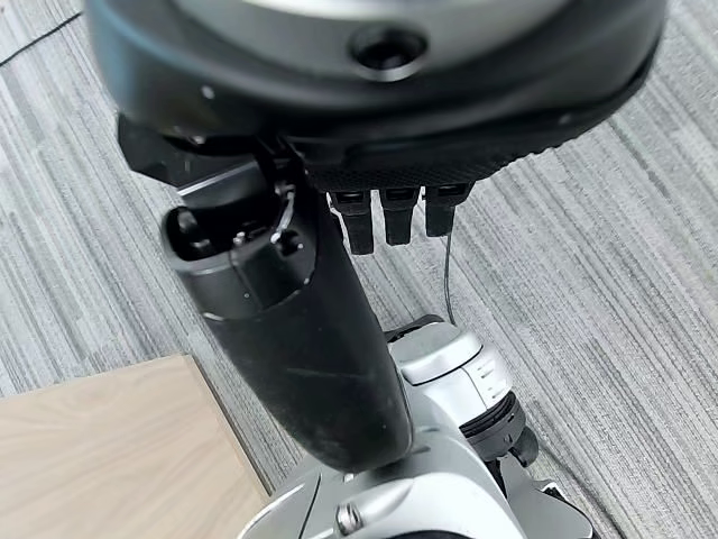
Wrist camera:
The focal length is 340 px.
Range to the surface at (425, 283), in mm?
604 mm
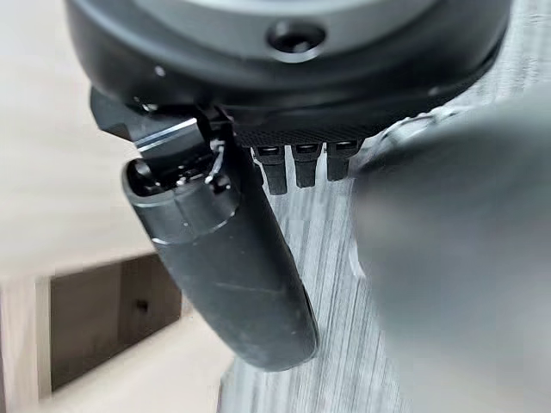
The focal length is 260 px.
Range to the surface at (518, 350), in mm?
113 mm
